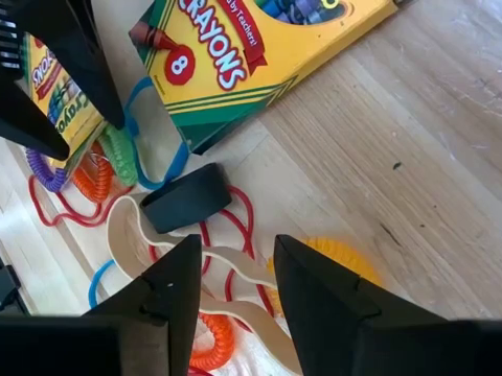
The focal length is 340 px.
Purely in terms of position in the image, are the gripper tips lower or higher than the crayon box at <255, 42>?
lower
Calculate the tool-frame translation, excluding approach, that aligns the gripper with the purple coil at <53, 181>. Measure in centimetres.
12.4 centimetres to the left / 2.7 centimetres down
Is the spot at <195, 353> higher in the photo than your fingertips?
no
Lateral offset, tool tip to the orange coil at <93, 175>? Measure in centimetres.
8.4 centimetres to the left
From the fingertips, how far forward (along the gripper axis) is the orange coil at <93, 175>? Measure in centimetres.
about 11.4 centimetres
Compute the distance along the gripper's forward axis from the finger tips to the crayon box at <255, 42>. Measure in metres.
about 0.047 metres
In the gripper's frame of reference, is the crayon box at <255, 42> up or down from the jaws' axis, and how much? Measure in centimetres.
6.3 centimetres up
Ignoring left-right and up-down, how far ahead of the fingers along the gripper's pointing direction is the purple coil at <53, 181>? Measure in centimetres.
about 14.1 centimetres
